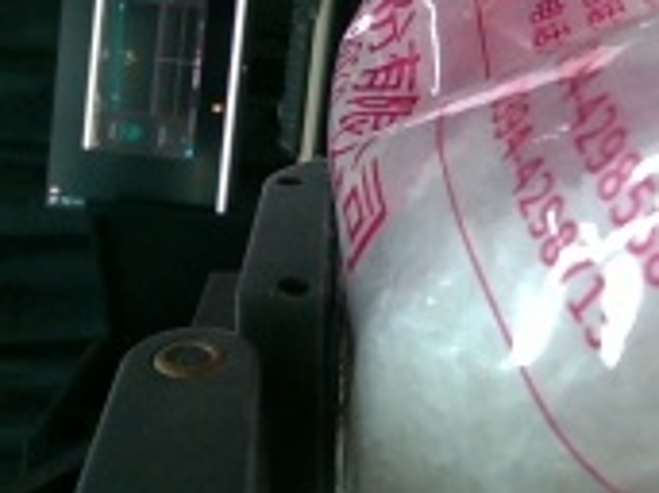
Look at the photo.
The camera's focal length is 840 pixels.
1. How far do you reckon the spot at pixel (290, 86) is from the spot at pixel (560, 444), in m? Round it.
approximately 1.6 m
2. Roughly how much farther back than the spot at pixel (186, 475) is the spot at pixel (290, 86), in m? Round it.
approximately 1.5 m
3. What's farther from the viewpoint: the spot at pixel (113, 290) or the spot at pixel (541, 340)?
the spot at pixel (113, 290)
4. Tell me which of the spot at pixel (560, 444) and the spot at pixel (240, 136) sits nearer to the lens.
the spot at pixel (560, 444)
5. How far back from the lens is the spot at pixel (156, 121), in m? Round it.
approximately 1.7 m
